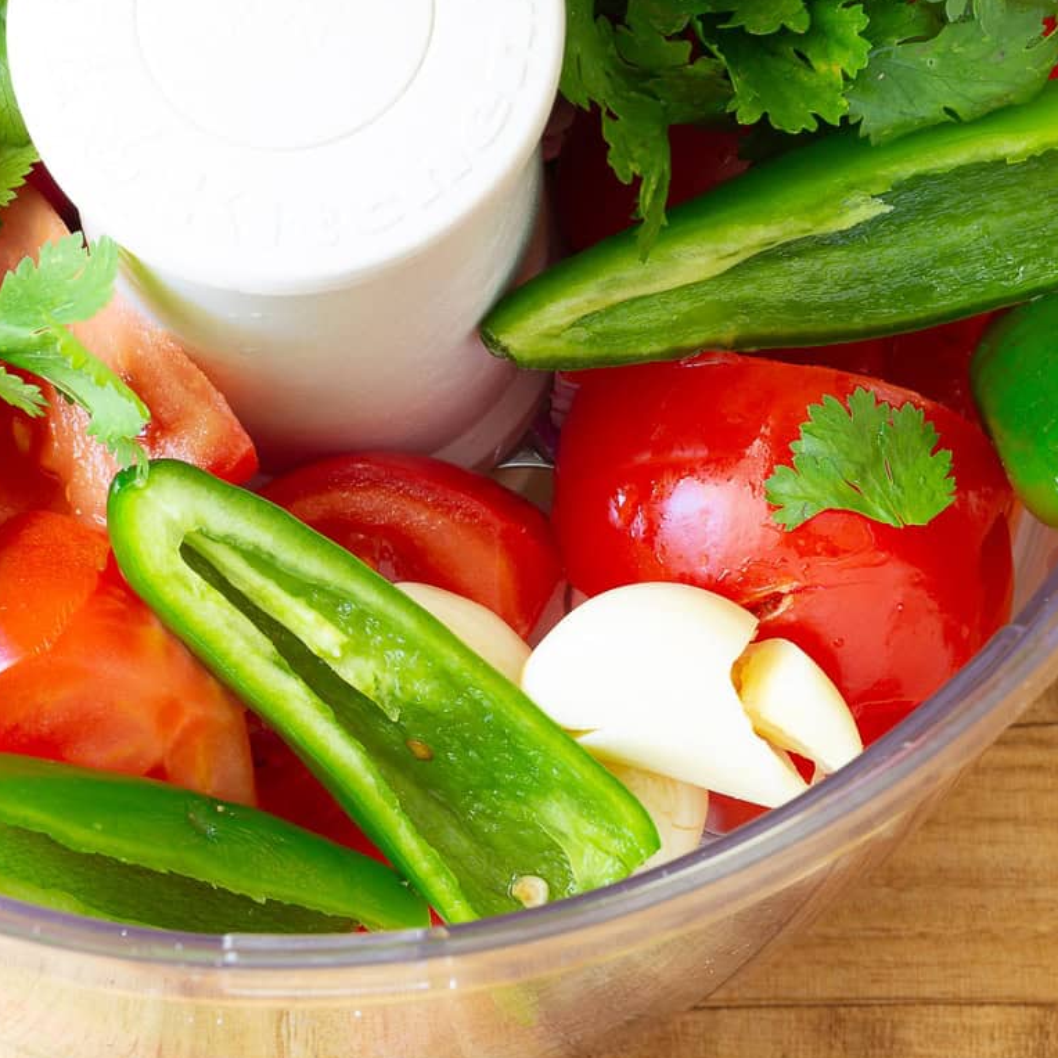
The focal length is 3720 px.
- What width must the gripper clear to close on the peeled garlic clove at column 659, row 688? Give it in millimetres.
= 23
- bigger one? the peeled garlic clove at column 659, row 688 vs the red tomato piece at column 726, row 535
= red tomato piece
